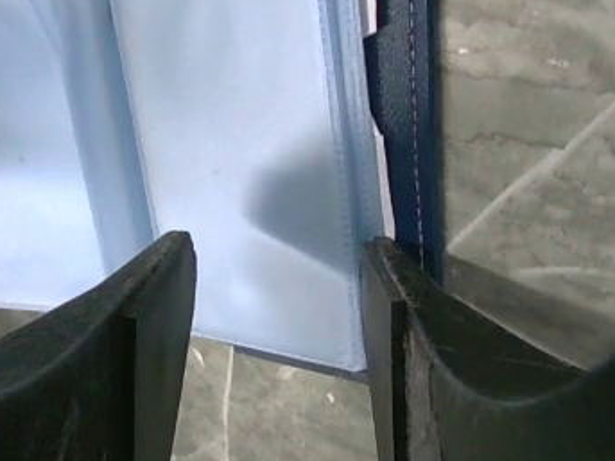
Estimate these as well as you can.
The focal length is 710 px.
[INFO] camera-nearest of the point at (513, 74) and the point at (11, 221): the point at (513, 74)
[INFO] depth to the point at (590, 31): 11.6 cm
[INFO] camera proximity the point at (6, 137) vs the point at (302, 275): the point at (302, 275)
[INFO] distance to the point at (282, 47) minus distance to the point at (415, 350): 4.3 cm
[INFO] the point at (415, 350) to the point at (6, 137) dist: 13.8 cm
